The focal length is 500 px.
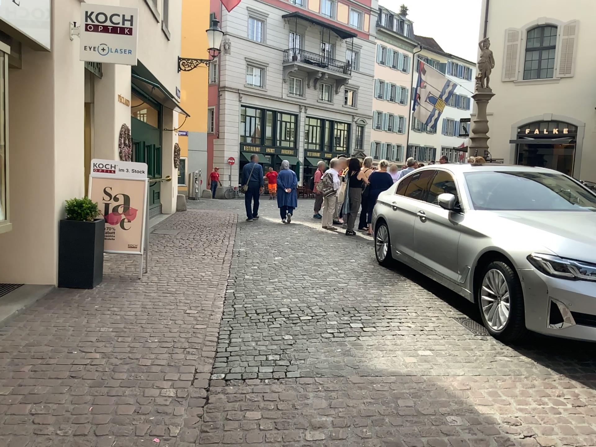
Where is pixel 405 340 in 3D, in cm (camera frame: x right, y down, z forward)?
(87, 90, 386)

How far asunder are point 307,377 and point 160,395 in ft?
2.98

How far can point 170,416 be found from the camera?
8.71 feet

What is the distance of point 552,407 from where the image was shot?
9.18 feet

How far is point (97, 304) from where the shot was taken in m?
4.51

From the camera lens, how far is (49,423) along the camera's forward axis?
8.22 feet

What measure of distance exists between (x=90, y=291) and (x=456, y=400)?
366 cm

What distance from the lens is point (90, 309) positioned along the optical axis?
14.3 ft

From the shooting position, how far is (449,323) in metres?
4.27

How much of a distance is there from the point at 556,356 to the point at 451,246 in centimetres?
150

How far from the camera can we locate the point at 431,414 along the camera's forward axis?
8.87 feet

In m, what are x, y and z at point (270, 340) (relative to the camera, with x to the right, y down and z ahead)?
(-0.18, 0.90, 3.82)

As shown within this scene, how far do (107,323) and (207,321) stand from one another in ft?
2.64

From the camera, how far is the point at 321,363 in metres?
3.39

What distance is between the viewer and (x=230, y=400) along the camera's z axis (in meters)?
2.85

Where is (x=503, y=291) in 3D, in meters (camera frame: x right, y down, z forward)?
(1.62, 0.52, 3.83)
